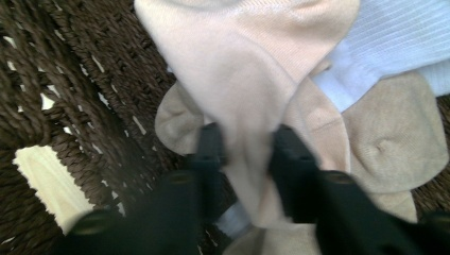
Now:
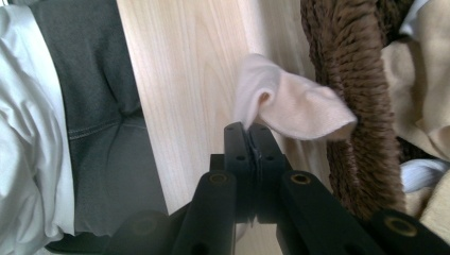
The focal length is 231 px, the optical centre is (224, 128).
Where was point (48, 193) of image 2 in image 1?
out of view
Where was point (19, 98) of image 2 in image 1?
out of view
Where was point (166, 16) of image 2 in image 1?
out of view
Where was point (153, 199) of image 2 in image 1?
out of view
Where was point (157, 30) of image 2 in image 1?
out of view
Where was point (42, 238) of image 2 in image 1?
out of view
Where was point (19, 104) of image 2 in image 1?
out of view
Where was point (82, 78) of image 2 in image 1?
out of view
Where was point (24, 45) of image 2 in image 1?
out of view
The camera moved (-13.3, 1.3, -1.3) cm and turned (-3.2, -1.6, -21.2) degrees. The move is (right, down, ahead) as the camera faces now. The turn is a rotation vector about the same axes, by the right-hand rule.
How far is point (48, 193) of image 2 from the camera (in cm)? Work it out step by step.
In image 1: out of view, so can't triangulate
Estimated depth ≈ 30.6 cm
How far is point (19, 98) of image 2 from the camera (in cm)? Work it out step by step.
In image 1: out of view, so can't triangulate
Estimated depth ≈ 26.4 cm
